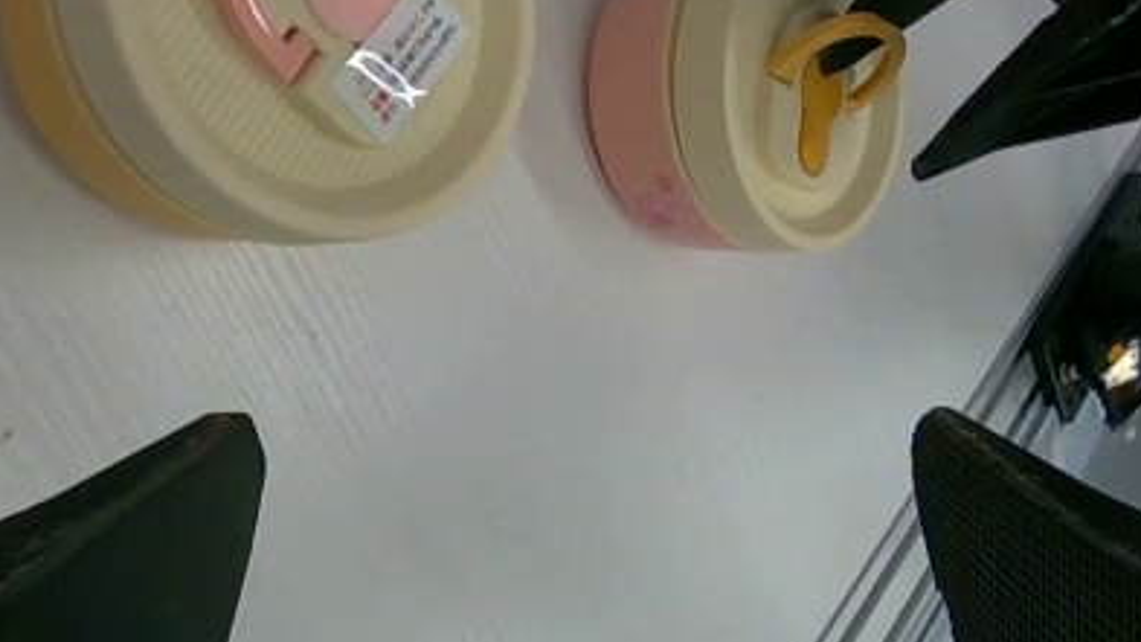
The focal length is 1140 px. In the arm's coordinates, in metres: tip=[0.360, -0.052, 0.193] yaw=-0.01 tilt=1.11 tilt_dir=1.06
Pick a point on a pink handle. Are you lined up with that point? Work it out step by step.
Pink handle: at (285, 47)
Going straight down, the gripper lands at: (87, 392)
Error right in the image ≈ 0.018 m
Error up in the image ≈ 0.076 m
Image right, in the arm's axes = (cos(yaw), sin(yaw)) = (cos(-0.01), sin(-0.01)) = (1.000, -0.010)
Image up, in the arm's axes = (-sin(yaw), cos(yaw)) = (0.010, 1.000)
Move = error right × image right + error up × image up = 0.018 × (1.000, -0.010) + 0.076 × (0.010, 1.000) = (0.019, 0.076) m
Goal = tip + move = (0.360, -0.052) + (0.019, 0.076) = (0.379, 0.024) m
Distance to move = √(0.019² + 0.076²) = 0.078 m
Lined up (within 0.02 m)? 0.078 ≥ 0.02, so no
